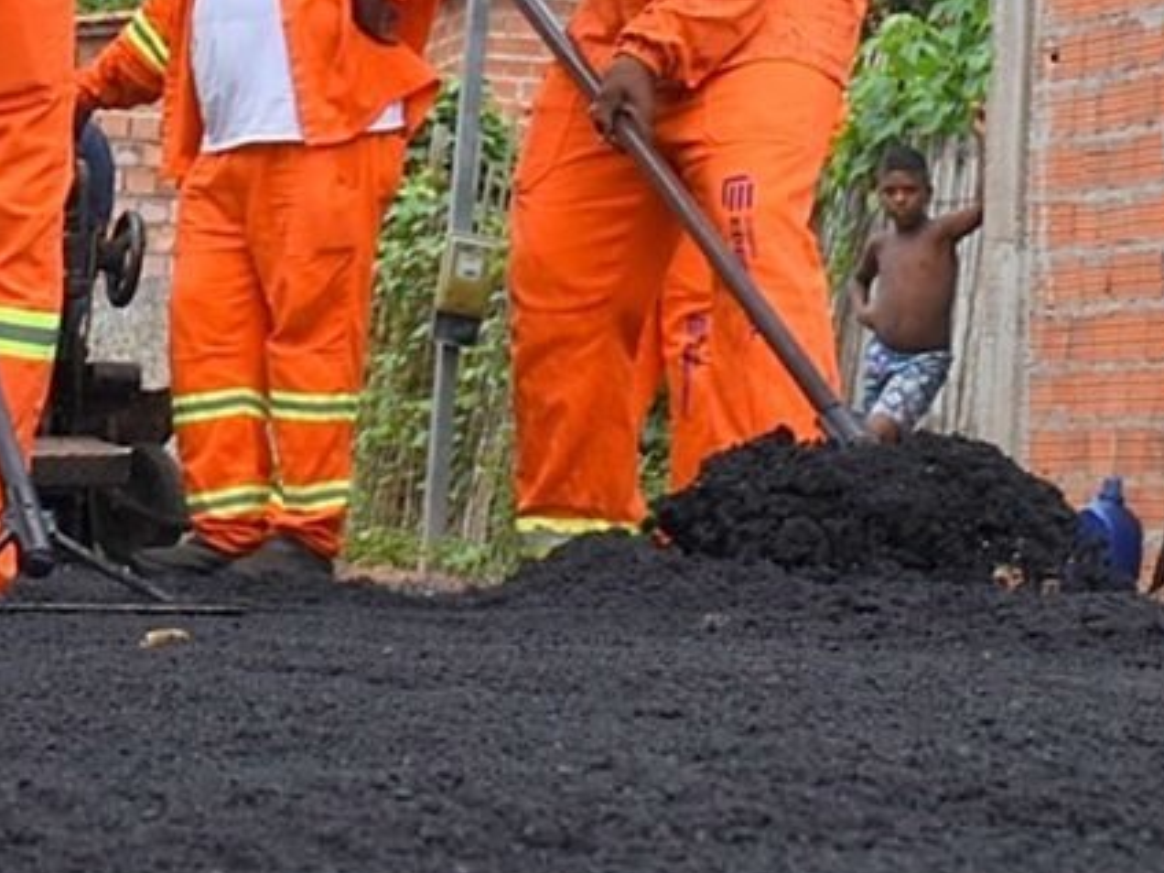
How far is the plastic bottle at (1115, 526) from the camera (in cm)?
914.8
